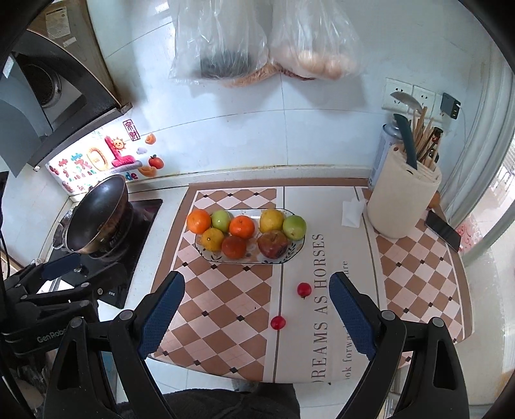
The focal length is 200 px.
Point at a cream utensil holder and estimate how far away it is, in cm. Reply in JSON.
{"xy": [405, 191], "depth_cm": 33.6}
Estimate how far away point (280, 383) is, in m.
0.300
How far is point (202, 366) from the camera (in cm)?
33.3
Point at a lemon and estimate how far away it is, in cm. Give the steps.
Pixel: (211, 239)
Endpoints: (208, 250), (215, 228)
Size in the image = sqrt((215 - 208)^2 + (250 - 228)^2) = 23 px
Physical size: about 5.7 cm
Distance from the camera = focal length * physical size / size in the image = 200 * 5.7 / 23 = 49.6 cm
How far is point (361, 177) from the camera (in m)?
0.586
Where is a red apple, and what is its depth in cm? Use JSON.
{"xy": [277, 322], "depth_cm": 36.3}
